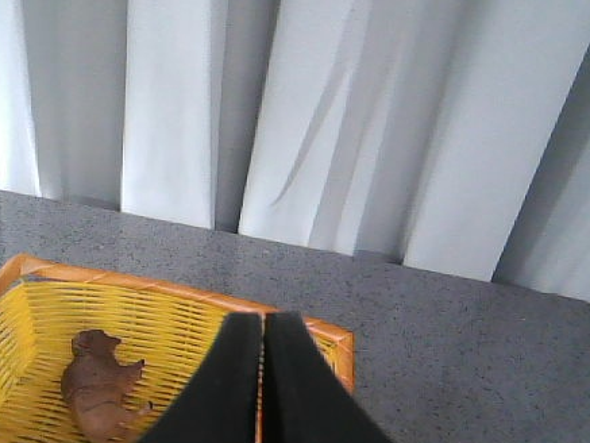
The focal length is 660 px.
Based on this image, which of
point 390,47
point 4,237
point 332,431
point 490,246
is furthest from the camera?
point 490,246

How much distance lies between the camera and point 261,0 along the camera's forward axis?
1.949 ft

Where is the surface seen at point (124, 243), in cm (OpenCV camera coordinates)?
(-17.6, 2.3, 68.2)

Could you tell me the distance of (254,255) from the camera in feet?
2.306

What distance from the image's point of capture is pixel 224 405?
82 millimetres

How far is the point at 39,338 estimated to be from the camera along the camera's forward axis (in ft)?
1.745

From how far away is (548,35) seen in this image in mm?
561

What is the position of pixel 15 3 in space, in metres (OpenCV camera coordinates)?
(-0.247, -0.193, 0.575)

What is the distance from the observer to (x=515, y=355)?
659 mm

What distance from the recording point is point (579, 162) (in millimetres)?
658

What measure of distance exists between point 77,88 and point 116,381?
312 mm

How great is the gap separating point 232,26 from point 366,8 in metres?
0.126

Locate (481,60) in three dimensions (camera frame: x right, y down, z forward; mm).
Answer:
(162, -140, 585)

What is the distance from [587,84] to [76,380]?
508 millimetres

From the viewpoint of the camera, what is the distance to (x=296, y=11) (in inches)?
22.28

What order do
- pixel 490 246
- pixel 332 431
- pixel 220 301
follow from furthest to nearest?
1. pixel 490 246
2. pixel 220 301
3. pixel 332 431

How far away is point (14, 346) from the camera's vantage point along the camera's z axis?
20.09 inches

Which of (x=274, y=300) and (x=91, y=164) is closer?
(x=274, y=300)

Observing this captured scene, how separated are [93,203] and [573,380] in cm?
52.2

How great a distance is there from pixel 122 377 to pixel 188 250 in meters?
0.207

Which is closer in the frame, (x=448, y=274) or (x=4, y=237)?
(x=4, y=237)

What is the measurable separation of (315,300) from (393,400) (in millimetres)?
127
